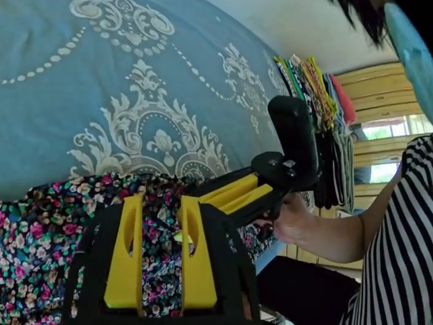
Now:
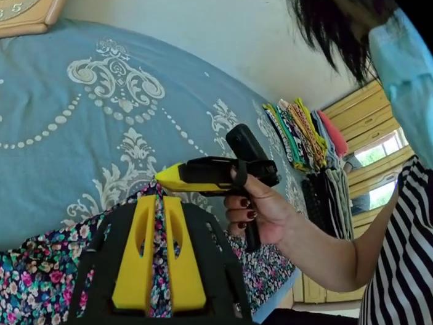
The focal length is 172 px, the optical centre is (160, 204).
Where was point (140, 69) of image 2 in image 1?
[148, 6]
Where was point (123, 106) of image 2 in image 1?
[131, 39]
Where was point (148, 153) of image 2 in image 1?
[159, 85]
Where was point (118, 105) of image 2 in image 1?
[126, 37]
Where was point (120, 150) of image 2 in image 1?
[129, 80]
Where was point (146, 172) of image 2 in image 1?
[156, 104]
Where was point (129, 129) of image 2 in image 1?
[138, 60]
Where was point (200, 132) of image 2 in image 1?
[211, 71]
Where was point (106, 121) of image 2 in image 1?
[113, 52]
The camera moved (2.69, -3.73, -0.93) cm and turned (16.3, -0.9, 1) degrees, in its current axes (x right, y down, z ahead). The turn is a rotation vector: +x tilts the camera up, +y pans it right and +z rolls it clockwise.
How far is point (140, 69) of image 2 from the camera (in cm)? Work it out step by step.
Match in image 1: (148, 6)
Lens distortion: too large to triangulate
Estimated depth ≈ 47.7 cm
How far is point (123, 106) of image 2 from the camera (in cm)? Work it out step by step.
Match in image 1: (131, 39)
Lens distortion: too large to triangulate
Estimated depth ≈ 39.5 cm
